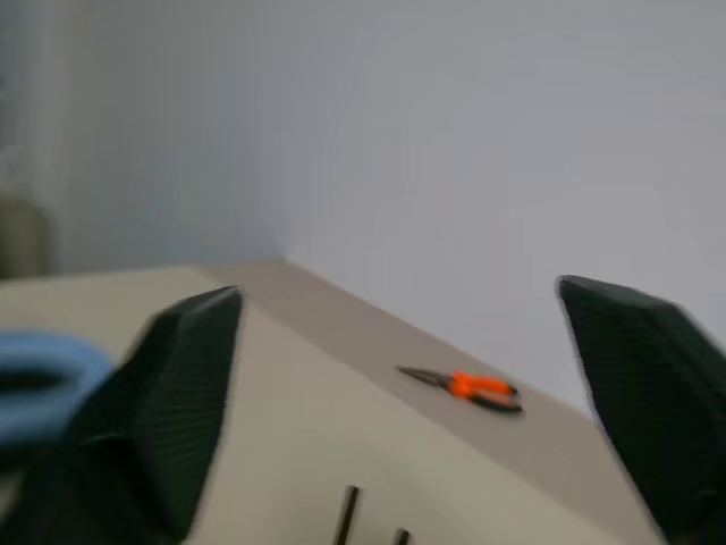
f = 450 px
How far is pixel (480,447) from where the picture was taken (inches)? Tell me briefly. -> Roughly 17.9 inches from the viewpoint.
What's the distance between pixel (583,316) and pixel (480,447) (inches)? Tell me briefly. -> roughly 16.1 inches
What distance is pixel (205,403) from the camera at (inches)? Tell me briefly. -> 3.1 inches, roughly.
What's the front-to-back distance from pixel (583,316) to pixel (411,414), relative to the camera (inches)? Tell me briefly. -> Something like 15.7 inches.
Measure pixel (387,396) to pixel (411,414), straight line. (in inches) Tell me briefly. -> I get 1.5 inches.
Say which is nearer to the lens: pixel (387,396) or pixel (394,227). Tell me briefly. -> Going with pixel (387,396).
